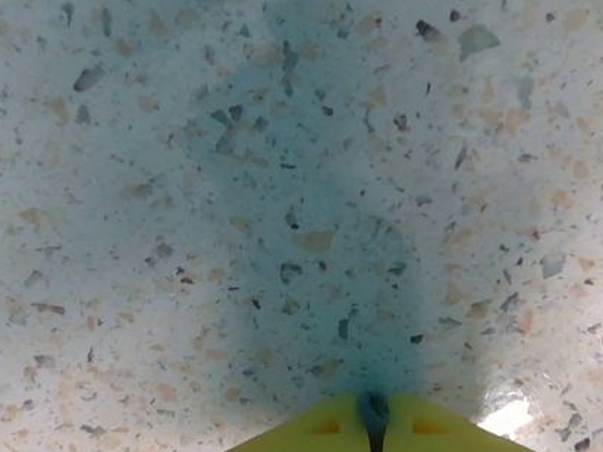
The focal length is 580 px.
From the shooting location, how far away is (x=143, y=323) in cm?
9.4

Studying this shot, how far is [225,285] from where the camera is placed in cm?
9.1

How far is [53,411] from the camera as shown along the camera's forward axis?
101mm

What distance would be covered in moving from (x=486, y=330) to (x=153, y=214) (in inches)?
2.13

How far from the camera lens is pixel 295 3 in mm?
77

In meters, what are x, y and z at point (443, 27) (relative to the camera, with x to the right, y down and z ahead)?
(0.019, -0.027, 0.076)

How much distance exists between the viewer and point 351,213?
0.279ft

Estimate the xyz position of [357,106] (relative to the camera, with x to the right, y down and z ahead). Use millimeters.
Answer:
(8, -17, 80)

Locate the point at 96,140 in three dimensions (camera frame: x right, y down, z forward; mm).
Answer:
(-29, -12, 86)

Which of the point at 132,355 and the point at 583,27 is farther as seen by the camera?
the point at 132,355

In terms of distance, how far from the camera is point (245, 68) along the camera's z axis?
81mm

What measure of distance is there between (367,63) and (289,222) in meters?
0.026

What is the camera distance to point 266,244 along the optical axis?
0.088 meters

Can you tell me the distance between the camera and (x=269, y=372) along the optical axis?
9.4 centimetres

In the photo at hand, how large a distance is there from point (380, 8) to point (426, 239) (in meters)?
0.034

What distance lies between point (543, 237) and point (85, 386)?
7.7 cm

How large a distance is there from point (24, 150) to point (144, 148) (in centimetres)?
1.8

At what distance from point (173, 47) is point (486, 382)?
70mm

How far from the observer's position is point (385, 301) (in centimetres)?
8.9

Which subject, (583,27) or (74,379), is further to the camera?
(74,379)
